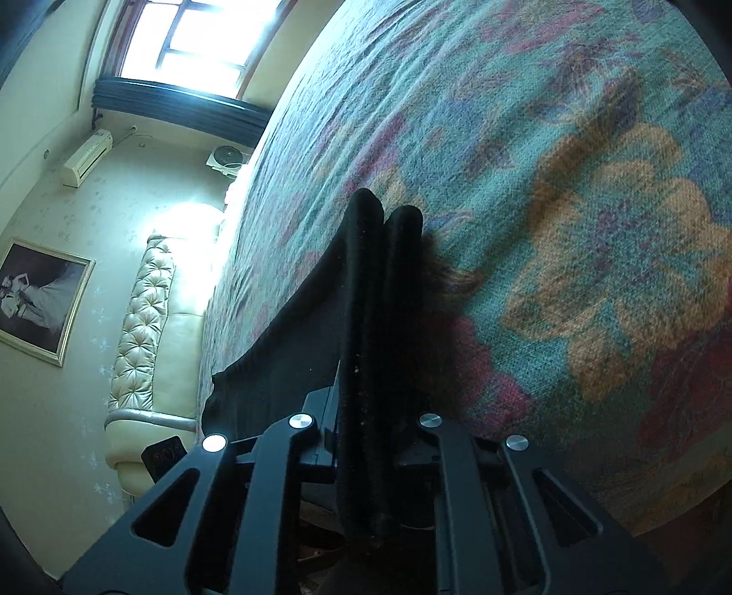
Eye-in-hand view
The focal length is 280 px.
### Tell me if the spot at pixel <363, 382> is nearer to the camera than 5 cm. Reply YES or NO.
NO

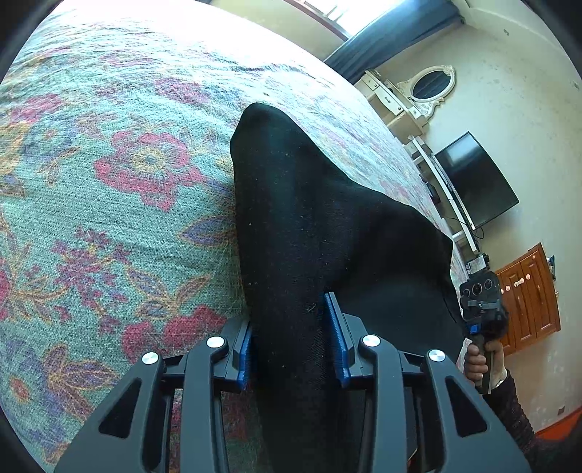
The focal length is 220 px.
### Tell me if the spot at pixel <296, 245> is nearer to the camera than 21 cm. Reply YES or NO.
YES

